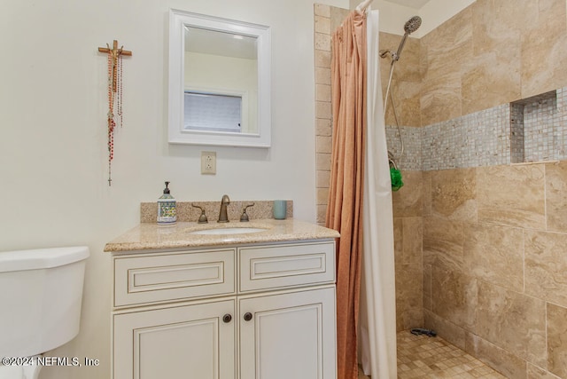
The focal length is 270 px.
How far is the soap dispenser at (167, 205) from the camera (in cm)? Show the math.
Opposite edges: (166, 181), (166, 224)
Actual size ~ 20.6 cm
Size in pixels = 224 - 181 = 43 px
Depth = focal length * actual size / size in pixels = 270 * 20.6 / 43 = 129.3 cm
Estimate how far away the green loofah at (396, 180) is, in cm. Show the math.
Opposite edges: (393, 166), (396, 191)
Actual size ~ 16.1 cm
Size in pixels = sqrt((396 - 393)**2 + (191 - 166)**2) = 25 px
Depth = focal length * actual size / size in pixels = 270 * 16.1 / 25 = 173.9 cm
